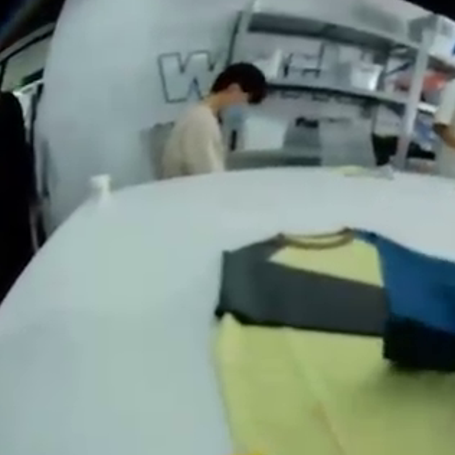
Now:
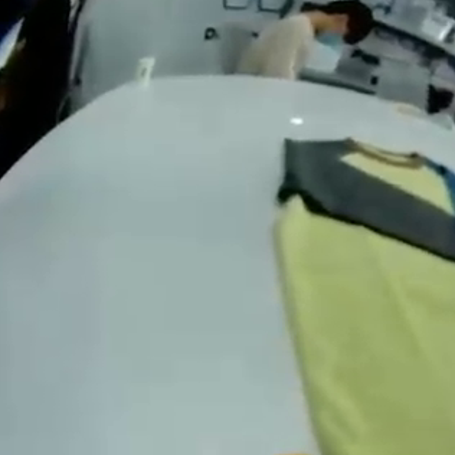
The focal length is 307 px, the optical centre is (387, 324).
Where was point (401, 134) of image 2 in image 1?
[342, 202]
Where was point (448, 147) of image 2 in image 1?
[392, 201]
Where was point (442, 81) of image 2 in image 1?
[384, 127]
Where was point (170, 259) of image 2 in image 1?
[139, 390]
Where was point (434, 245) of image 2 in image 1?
[355, 326]
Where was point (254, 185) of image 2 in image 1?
[196, 307]
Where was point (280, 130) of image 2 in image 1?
[219, 237]
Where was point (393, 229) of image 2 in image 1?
[315, 322]
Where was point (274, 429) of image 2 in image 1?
out of view
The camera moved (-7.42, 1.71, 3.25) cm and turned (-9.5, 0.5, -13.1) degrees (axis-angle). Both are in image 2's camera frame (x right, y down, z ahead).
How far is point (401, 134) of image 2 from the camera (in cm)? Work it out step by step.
Match in image 1: (342, 202)
Lens distortion: too large to triangulate
Estimated depth ≈ 58.5 cm
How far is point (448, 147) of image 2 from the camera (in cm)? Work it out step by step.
Match in image 1: (392, 201)
Lens distortion: too large to triangulate
Estimated depth ≈ 68.2 cm
